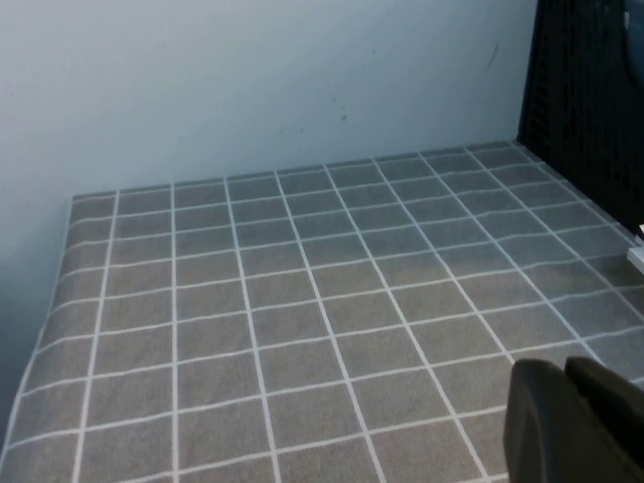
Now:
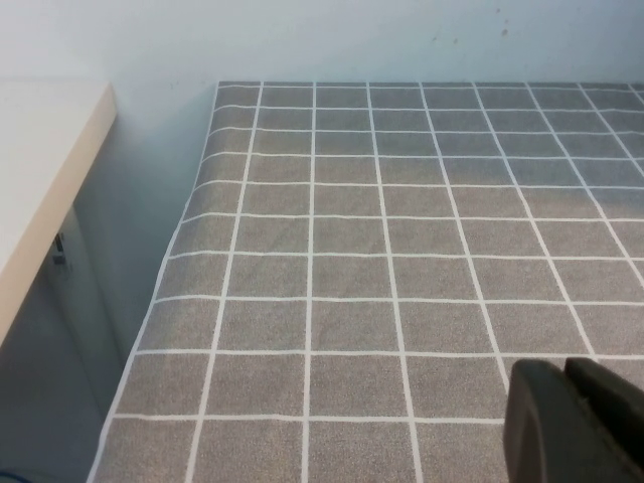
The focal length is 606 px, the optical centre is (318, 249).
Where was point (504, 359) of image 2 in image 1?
[372, 437]
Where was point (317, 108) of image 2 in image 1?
[176, 209]
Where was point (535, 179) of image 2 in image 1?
[388, 249]
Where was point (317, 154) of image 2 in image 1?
[178, 256]
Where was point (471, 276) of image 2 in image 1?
[336, 356]
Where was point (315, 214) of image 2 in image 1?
[178, 320]
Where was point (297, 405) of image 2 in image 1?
out of view
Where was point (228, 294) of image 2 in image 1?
[88, 424]
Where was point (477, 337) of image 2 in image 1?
[345, 419]
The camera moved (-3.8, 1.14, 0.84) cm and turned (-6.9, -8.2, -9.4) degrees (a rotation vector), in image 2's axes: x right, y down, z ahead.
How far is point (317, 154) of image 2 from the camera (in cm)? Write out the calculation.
In image 1: (178, 256)
Lens distortion: small
Without the rotation = (178, 256) rotated by (6.9, 8.2, 9.4) degrees = (273, 168)
Disparity in x = 273 - 317 = -44 px
Pixels from centre = 273 - 318 = -45 px
Depth = (focal length * move right - pixels from centre * move ahead) / disparity = (606 * (-3.8) - (-45) * 0.84) / (-44) = (-2302.8 - (-37.8)) / (-44) = -2265 / (-44) = 51.5 cm
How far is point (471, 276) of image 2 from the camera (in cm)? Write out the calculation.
In image 1: (336, 356)
Lens distortion: small
Without the rotation = (336, 356) rotated by (6.9, 8.2, 9.4) degrees = (411, 292)
Disparity in x = 411 - 471 = -60 px
Pixels from centre = 411 - 318 = 93 px
Depth = (focal length * move right - pixels from centre * move ahead) / disparity = (606 * (-3.8) - 93 * 0.84) / (-60) = (-2302.8 - 78.12) / (-60) = -2380.92 / (-60) = 39.7 cm
